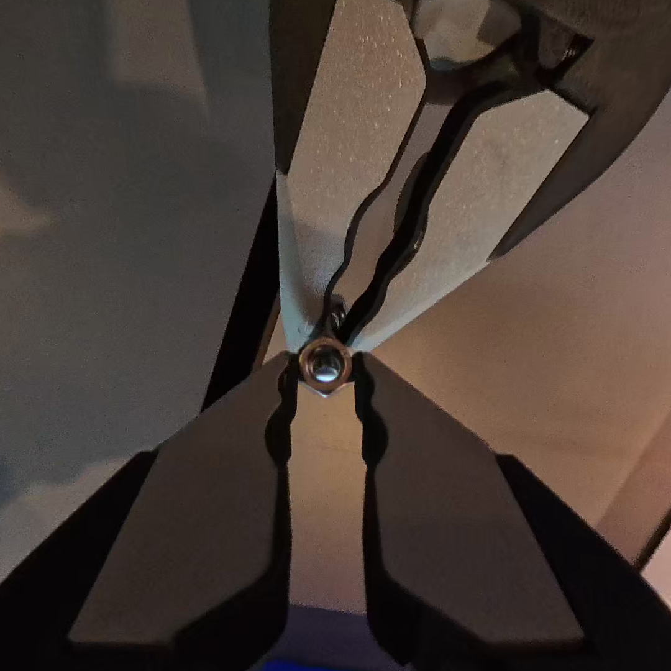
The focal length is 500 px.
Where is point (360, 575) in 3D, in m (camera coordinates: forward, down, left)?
(0.270, 0.140, -0.014)

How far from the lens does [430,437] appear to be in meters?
0.097

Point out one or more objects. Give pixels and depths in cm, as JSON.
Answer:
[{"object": "nut", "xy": [324, 369], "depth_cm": 14.6}]

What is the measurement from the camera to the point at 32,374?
0.714ft

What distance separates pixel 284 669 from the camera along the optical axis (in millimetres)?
264

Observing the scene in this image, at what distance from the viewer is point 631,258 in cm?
25.7

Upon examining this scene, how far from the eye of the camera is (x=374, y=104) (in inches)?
4.93

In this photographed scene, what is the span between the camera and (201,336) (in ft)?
0.746

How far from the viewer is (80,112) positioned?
0.203 meters

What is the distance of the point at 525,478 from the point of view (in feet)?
0.286

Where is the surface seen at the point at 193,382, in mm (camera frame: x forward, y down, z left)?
(231, 25, 67)
